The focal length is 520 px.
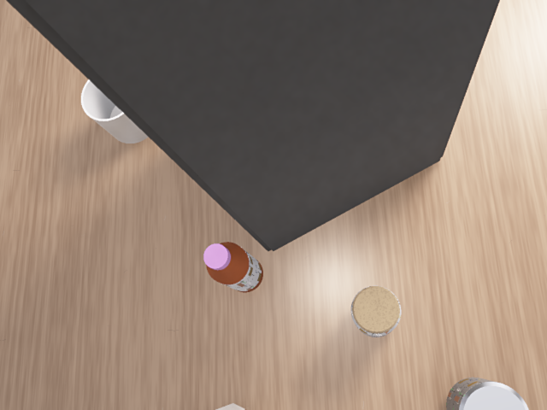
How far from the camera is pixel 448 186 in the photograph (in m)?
0.746

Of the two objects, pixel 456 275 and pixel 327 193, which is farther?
pixel 456 275

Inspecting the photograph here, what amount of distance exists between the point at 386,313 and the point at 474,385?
12.2cm

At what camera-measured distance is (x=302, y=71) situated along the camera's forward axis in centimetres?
36.7

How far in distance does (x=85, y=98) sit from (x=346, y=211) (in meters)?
0.436

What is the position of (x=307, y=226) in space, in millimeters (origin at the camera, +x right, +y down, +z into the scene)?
(48, 31, 735)

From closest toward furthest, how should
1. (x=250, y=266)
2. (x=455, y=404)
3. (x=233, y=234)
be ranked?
(x=455, y=404) < (x=250, y=266) < (x=233, y=234)

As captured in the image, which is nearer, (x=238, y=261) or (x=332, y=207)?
(x=238, y=261)

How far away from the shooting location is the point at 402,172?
71.6 cm

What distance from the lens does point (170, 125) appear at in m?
0.350

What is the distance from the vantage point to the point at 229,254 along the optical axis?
625 mm

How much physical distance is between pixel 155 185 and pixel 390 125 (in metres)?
0.427

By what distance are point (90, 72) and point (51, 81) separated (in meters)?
0.727

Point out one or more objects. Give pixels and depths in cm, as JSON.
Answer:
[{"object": "jar", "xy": [375, 311], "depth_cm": 62.0}, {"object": "bottle", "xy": [233, 266], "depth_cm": 63.9}]

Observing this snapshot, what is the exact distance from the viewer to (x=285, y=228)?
2.265 ft

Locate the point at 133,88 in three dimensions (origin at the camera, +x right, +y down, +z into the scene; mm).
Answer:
(-81, -67, 299)

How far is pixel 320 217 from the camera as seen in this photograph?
72.3 centimetres

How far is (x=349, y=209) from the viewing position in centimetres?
76.2
